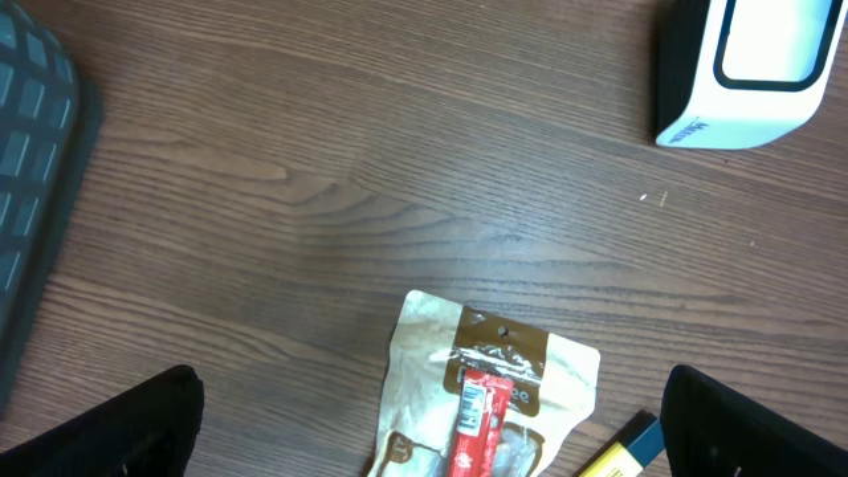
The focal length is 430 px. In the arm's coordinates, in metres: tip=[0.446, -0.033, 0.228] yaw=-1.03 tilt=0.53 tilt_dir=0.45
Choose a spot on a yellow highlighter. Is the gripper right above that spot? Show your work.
Yellow highlighter: at (628, 456)
Where the gripper would land: (407, 305)
Error right in the image ~ 0.163 m
Error up in the image ~ -0.107 m
Image right, in the arm's axes = (cos(yaw), sin(yaw)) = (cos(-1.03), sin(-1.03)) = (0.515, -0.857)
Image up, in the arm's axes = (-sin(yaw), cos(yaw)) = (0.857, 0.515)
Move = error right * image right + error up * image up = 0.163 * (0.515, -0.857) + (-0.107) * (0.857, 0.515) = (-0.008, -0.195) m
Goal = tip + move = (0.446, -0.033) + (-0.008, -0.195) = (0.438, -0.228) m
Distance to move = sqrt((-0.008)**2 + (-0.195)**2) = 0.195 m
Lined up (within 0.02 m)? 0.195 >= 0.02, so no
